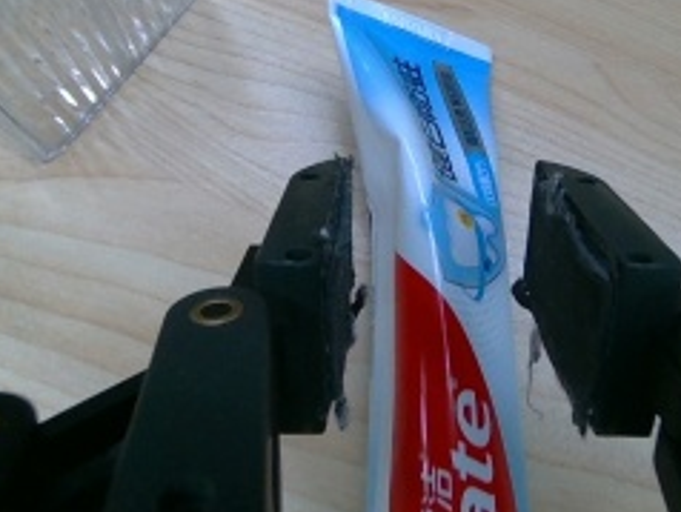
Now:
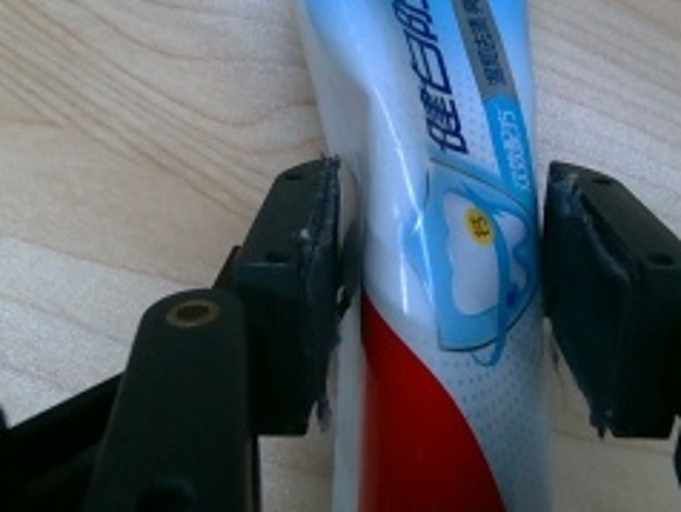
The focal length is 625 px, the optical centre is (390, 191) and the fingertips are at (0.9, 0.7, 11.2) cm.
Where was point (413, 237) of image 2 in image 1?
[423, 221]
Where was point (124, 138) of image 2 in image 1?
[224, 190]
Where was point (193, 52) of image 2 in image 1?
[270, 136]
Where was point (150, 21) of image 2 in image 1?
[243, 117]
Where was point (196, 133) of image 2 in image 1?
[271, 186]
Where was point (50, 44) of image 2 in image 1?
[177, 131]
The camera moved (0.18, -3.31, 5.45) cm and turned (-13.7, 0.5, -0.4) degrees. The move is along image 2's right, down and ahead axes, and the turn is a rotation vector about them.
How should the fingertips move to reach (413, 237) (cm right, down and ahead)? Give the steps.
Same point in image 1: (423, 221)
Lens distortion: small
Without the rotation = (423, 221) rotated by (13.7, -0.5, 0.4) degrees = (418, 70)
Parallax in y = 70 - 237 = -167 px
Pixels from centre = 70 - 191 = -121 px
Depth = (focal length * move down - pixels from centre * move ahead) / parallax = (625 * (-3.31) - (-121) * 5.45) / (-167) = (-2068.75 - (-659.45)) / (-167) = -1409.3 / (-167) = 8.4 cm
Right of the camera = (x - centre x) * depth / focal length = (413 - 390) * 8.4 / 625 = 0.3 cm
Down from the camera = (y - centre y) * depth / focal length = (237 - 191) * 8.4 / 625 = 0.6 cm
Offset = (right, down, depth) - fingertips = (0.3, 0.6, 8.4) - (0.9, 0.7, 11.2) = (-0.6, -0.1, -2.8) cm
Between the fingers? maybe
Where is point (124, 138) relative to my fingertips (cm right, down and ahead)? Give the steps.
Same point in image 1: (224, 190)
Lens distortion: small
Without the rotation = (224, 190) rotated by (13.7, -0.5, 0.4) degrees = (214, 36)
Parallax in y = 36 - 138 = -102 px
Pixels from centre = 36 - 191 = -155 px
Depth = (focal length * move down - pixels from centre * move ahead) / parallax = (625 * (-3.31) - (-155) * 5.45) / (-102) = (-2068.75 - (-844.75)) / (-102) = -1224 / (-102) = 12.0 cm
Right of the camera = (x - centre x) * depth / focal length = (124 - 390) * 12.0 / 625 = -5.1 cm
Down from the camera = (y - centre y) * depth / focal length = (138 - 191) * 12.0 / 625 = -1.0 cm
Offset = (right, down, depth) - fingertips = (-5.1, -1.0, 12.0) - (0.9, 0.7, 11.2) = (-6.0, -1.7, 0.8) cm
Between the fingers? no
